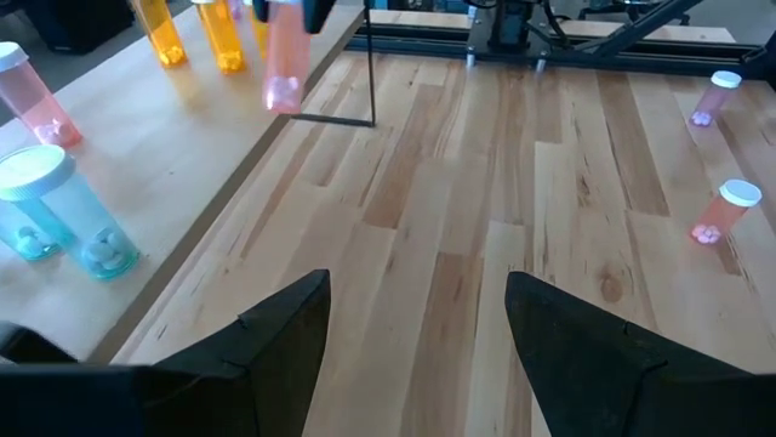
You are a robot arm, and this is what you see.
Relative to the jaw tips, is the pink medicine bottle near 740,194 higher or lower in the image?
higher

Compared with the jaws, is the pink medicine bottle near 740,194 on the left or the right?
right

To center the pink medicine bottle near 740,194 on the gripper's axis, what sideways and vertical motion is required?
28.2 centimetres to the right; 3.5 centimetres down

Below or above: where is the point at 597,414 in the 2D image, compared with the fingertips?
below

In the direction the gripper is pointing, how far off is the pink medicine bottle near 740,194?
21.8 centimetres

